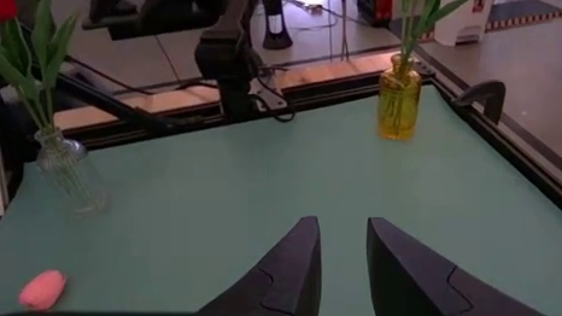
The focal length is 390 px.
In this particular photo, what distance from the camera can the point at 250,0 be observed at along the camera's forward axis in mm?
641

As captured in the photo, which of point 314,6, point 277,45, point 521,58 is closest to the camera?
point 521,58

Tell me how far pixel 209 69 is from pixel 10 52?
0.925ft

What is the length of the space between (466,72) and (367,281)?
8.227ft

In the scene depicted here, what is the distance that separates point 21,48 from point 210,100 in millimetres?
374

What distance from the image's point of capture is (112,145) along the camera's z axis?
2.242ft

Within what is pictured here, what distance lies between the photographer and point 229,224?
1.677 feet

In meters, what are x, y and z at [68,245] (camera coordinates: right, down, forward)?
(-0.271, 0.112, 0.513)

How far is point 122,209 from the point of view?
21.91 inches

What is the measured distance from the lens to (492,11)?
3.322m

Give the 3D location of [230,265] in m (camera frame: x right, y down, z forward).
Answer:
(-0.058, 0.126, 0.458)

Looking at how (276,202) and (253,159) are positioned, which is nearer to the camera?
(276,202)

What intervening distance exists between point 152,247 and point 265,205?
152 millimetres

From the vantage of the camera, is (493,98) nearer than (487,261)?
No

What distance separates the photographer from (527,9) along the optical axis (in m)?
3.284

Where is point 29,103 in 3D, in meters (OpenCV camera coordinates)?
(-0.278, -0.061, 0.451)

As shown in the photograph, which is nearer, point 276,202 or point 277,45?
point 276,202

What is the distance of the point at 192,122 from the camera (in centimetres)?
69.7

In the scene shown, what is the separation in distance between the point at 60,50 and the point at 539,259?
0.587m

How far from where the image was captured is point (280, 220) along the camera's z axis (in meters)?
0.507

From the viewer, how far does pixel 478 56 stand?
270.7 centimetres

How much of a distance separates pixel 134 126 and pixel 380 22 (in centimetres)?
299.7

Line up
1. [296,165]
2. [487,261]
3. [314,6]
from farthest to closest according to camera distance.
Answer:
[314,6]
[296,165]
[487,261]
